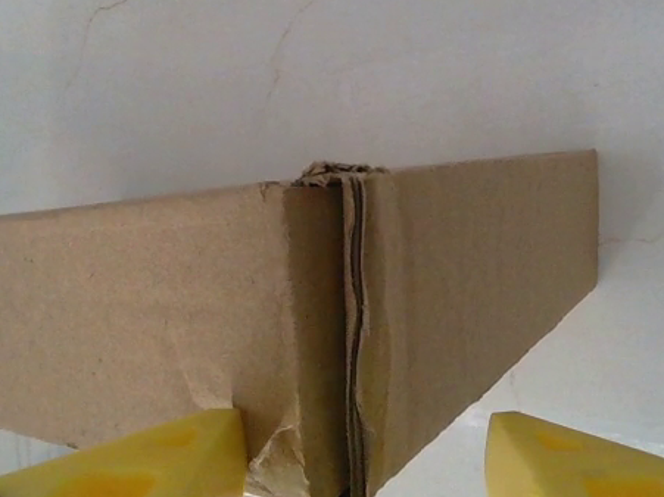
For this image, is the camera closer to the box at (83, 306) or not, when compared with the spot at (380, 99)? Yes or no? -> yes
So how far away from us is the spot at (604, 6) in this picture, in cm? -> ~18.9 cm
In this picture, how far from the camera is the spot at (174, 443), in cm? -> ~8.0 cm
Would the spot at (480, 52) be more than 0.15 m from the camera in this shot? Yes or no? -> yes
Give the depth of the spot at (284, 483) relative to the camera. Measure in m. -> ~0.085 m
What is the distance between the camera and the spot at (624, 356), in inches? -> ~8.1 in
